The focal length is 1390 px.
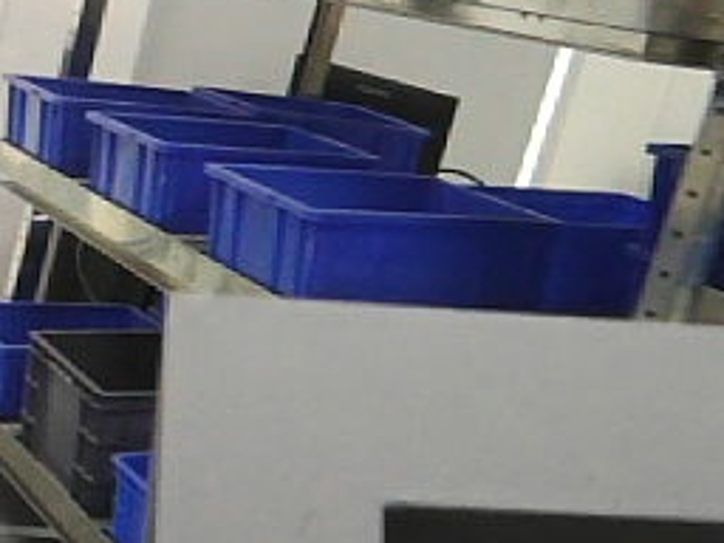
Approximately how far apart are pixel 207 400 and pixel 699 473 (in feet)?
0.137

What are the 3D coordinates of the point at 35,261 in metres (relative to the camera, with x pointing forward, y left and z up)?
(3.296, 0.781, 0.025)

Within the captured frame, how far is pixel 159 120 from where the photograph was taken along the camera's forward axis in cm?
274.5

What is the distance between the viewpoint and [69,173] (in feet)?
9.361

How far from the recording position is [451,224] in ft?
7.069

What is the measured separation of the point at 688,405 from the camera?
12.3 centimetres

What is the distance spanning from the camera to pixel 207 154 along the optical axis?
2440 mm

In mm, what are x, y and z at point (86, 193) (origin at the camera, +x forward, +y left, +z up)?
(2734, 544, 154)

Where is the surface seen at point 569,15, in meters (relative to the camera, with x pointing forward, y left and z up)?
(1.708, -0.246, 0.304)

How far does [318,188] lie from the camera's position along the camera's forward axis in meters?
2.348

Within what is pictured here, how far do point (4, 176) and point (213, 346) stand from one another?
3125 millimetres

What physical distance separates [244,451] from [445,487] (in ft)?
0.055

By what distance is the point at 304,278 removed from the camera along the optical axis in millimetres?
2056

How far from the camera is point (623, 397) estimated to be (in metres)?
0.121

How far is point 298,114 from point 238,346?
3.136m

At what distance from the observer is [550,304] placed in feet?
7.566
